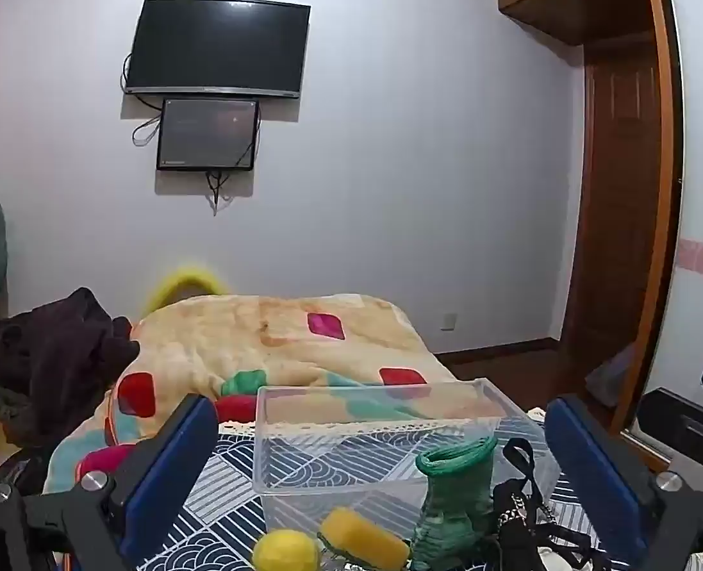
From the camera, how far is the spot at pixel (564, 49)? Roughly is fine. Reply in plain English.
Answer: Somewhere near 1.9m.
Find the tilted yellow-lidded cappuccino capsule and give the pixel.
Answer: I'd need a view that shows the tilted yellow-lidded cappuccino capsule, and this one doesn't.
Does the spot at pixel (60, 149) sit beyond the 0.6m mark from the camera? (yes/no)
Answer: yes
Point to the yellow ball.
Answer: (286, 561)
